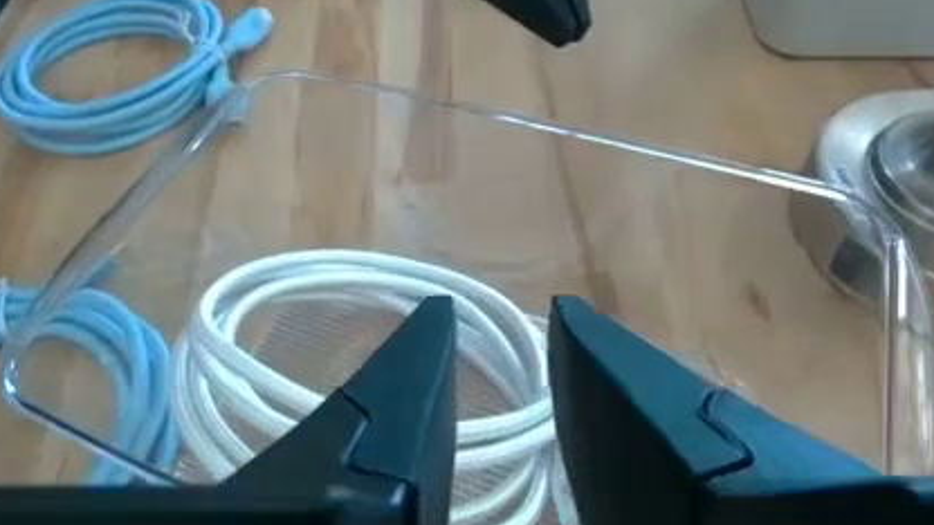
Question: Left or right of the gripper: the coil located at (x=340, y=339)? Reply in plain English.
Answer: Left!

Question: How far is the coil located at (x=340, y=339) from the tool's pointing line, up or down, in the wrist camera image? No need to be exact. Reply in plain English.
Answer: Should be 11 centimetres down.

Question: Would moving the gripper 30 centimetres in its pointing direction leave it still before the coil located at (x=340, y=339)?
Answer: no

